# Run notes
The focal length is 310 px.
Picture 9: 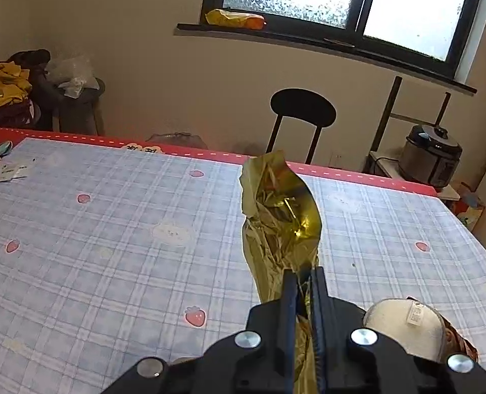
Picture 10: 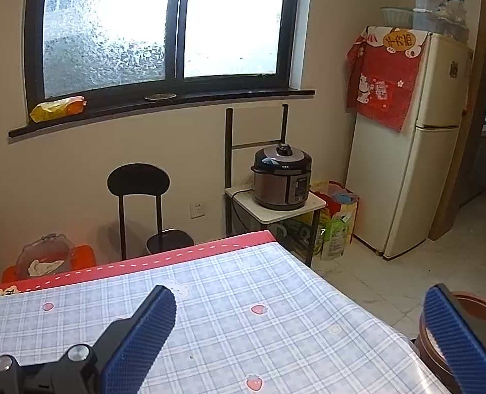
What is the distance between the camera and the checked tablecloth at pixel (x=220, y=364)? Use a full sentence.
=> The estimated depth of the checked tablecloth at pixel (x=220, y=364) from the camera is 44.5 cm.
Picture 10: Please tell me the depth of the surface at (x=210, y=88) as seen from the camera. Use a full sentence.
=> The distance between the camera and the surface at (x=210, y=88) comes out to 151.3 cm.
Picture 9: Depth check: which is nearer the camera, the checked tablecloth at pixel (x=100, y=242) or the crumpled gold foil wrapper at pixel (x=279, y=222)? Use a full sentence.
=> Between the checked tablecloth at pixel (x=100, y=242) and the crumpled gold foil wrapper at pixel (x=279, y=222), the lens is nearest to the crumpled gold foil wrapper.
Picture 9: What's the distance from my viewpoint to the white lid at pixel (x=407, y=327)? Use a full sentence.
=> The z-distance from the camera to the white lid at pixel (x=407, y=327) is 25.6 cm.
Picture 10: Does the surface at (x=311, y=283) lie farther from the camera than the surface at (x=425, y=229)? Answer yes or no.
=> no
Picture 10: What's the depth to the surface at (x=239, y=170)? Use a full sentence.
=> The distance between the lens and the surface at (x=239, y=170) is 168.2 cm.
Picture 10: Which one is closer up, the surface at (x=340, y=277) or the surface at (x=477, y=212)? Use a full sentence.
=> Of the surface at (x=340, y=277) and the surface at (x=477, y=212), the lower depth value goes to the surface at (x=340, y=277).
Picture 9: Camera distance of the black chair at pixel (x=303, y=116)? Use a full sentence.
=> The distance between the camera and the black chair at pixel (x=303, y=116) comes out to 108.6 cm.
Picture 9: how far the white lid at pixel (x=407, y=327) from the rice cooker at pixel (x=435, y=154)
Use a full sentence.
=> The direct distance between the white lid at pixel (x=407, y=327) and the rice cooker at pixel (x=435, y=154) works out to 114.7 cm.
